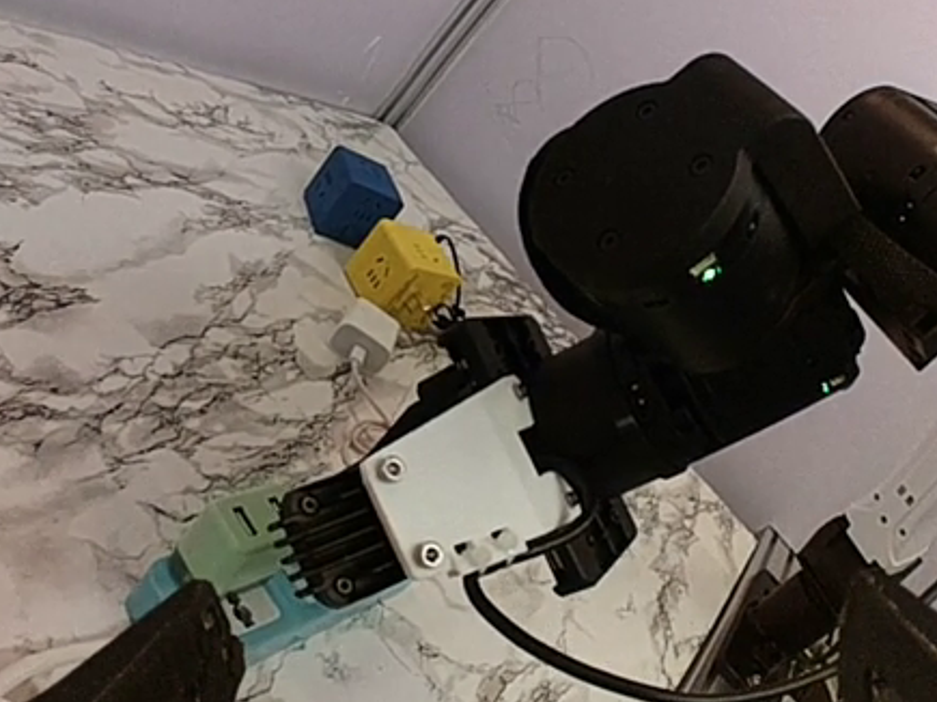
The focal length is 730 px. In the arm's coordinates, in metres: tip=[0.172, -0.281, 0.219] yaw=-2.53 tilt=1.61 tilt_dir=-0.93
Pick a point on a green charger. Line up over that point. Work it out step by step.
Green charger: at (238, 537)
Where the gripper would land: below the picture
Offset right in the picture: about -0.020 m
Offset up in the picture: about 0.108 m
Picture right, in the arm's axes = (cos(yaw), sin(yaw)) = (cos(-2.53), sin(-2.53)) = (-0.819, -0.574)
Picture up, in the arm's axes = (-sin(yaw), cos(yaw)) = (0.574, -0.819)
Move = offset right * picture right + offset up * picture up = -0.020 * (-0.819, -0.574) + 0.108 * (0.574, -0.819) = (0.078, -0.077) m
Goal = tip + move = (0.172, -0.281) + (0.078, -0.077) = (0.250, -0.358) m
Distance to move = sqrt(0.078^2 + (-0.077)^2) = 0.110 m
Already lined up (within 0.02 m)? 0.110 >= 0.02, so no
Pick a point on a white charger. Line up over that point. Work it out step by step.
White charger: at (352, 339)
Where the gripper would land: below the picture
Offset right in the picture: about 0.001 m
Offset up in the picture: about 0.363 m
Picture right, in the arm's axes = (cos(yaw), sin(yaw)) = (cos(-2.53), sin(-2.53)) = (-0.819, -0.574)
Picture up, in the arm's axes = (-sin(yaw), cos(yaw)) = (0.574, -0.819)
Move = offset right * picture right + offset up * picture up = 0.001 * (-0.819, -0.574) + 0.363 * (0.574, -0.819) = (0.208, -0.298) m
Goal = tip + move = (0.172, -0.281) + (0.208, -0.298) = (0.380, -0.579) m
Distance to move = sqrt(0.208^2 + (-0.298)^2) = 0.363 m
Already lined up (within 0.02 m)? 0.363 >= 0.02, so no
